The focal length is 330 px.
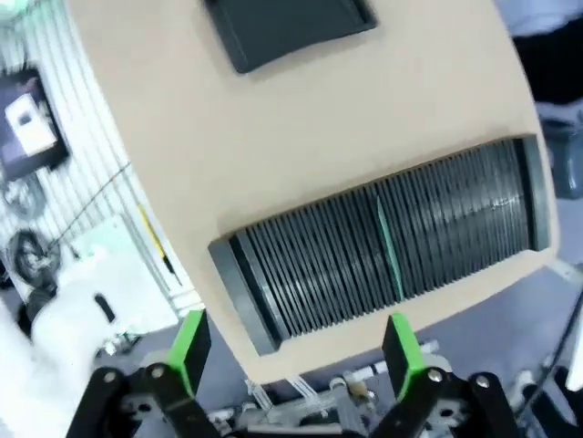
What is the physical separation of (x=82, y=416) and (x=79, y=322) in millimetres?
429

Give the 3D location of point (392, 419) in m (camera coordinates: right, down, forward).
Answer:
(0.027, 0.051, 0.073)

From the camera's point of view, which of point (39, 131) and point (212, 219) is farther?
point (39, 131)

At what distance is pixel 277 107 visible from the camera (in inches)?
15.66

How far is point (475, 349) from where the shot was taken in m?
1.575

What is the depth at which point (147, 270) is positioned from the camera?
0.582m

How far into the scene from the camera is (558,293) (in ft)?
4.931

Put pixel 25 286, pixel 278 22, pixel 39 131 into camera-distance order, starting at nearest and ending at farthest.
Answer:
pixel 278 22, pixel 39 131, pixel 25 286

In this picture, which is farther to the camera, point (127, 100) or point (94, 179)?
point (94, 179)

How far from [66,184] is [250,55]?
1.525 feet

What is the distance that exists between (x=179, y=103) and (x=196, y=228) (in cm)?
17.3

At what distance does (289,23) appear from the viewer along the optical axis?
36.4cm

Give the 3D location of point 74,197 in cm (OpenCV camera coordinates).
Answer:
(-44.3, -6.3, 55.9)

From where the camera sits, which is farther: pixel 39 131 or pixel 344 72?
pixel 39 131

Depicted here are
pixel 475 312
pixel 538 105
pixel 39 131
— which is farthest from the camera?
pixel 475 312

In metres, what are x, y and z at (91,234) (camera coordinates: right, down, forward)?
(-0.397, 0.011, 0.562)

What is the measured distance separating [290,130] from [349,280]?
0.216 meters

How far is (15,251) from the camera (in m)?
0.566

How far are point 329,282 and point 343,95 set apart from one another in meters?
0.250

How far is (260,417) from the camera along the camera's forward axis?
4.922 ft

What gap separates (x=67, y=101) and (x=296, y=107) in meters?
0.479

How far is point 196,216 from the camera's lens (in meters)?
0.435

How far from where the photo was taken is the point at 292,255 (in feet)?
1.399
